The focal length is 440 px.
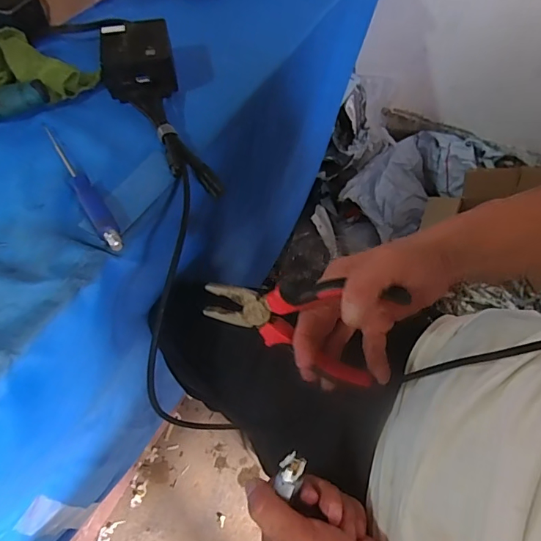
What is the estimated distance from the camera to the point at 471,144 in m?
0.925

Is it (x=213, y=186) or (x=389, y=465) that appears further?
(x=213, y=186)

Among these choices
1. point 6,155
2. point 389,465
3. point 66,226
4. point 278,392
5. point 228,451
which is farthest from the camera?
point 228,451

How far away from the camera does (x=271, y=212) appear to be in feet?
2.494

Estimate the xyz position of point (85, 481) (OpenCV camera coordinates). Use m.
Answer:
(-0.239, 0.273, 0.569)

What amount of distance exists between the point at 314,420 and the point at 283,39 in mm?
504

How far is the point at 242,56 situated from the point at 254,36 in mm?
42

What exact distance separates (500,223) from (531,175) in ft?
2.056

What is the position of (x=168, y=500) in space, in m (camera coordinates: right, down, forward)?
(-0.196, 0.441, 0.843)

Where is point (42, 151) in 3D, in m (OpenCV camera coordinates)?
(-0.229, -0.120, 0.442)

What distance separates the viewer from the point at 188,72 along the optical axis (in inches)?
20.06

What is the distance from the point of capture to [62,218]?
0.397m

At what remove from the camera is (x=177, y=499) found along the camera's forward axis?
84.5 cm

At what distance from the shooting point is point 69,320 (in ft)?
1.199

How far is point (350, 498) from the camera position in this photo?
345mm

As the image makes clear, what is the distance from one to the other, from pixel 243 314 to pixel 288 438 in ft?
0.932

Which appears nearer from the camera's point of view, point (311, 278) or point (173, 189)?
point (173, 189)

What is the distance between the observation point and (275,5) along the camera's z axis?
602 millimetres

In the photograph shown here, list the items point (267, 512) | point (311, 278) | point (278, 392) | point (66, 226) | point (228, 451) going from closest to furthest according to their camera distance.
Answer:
point (267, 512) → point (66, 226) → point (278, 392) → point (228, 451) → point (311, 278)

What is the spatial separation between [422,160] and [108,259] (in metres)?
0.795

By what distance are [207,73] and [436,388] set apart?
1.380ft

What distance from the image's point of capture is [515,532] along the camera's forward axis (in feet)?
0.751
